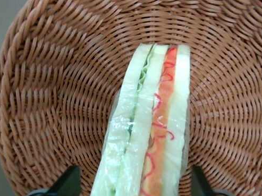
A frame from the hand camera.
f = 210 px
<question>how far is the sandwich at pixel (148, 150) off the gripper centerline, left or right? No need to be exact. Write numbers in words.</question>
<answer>Right: one centimetre.</answer>
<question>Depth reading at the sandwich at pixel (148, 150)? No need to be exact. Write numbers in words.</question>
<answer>Thirteen centimetres.</answer>
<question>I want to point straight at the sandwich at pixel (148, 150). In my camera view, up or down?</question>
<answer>Up.</answer>
